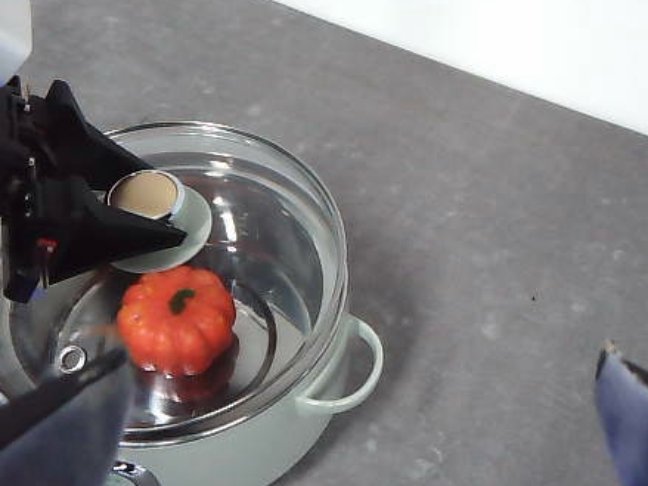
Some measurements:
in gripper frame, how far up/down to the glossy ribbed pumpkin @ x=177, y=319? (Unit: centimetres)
Down: 14.5 centimetres.
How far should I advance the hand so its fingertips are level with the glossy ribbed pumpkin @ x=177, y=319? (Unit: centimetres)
29.0 centimetres.
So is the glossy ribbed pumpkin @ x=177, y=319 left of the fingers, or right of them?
Left.
